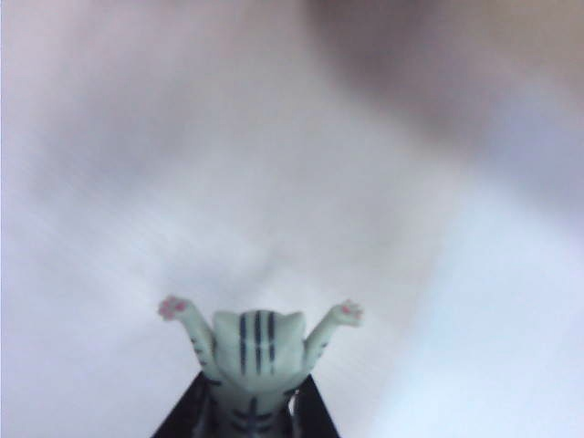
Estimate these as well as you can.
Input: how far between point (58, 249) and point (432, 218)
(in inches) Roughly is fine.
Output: 5 in
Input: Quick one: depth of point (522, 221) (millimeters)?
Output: 133 mm
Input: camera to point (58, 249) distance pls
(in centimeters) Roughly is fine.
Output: 15 cm
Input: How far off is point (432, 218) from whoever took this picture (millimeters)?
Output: 135 mm
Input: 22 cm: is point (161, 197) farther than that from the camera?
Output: no
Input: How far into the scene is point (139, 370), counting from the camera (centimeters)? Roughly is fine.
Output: 15 cm
